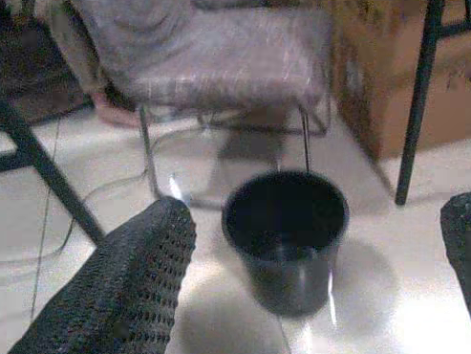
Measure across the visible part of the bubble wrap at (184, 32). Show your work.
Actual size ~ 49.6 cm
Endpoints: (90, 32), (330, 32)
Apparent size = 330 - 90 = 240 px
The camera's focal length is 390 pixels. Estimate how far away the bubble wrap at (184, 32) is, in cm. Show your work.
Distance from the camera = focal length * actual size / apparent size = 390 * 49.6 / 240 = 80.6 cm
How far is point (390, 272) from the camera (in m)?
0.872
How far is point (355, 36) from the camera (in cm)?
102.3
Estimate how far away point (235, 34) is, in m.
0.865
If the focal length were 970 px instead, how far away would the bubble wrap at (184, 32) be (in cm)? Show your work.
Distance from the camera = focal length * actual size / apparent size = 970 * 49.6 / 240 = 200.5 cm
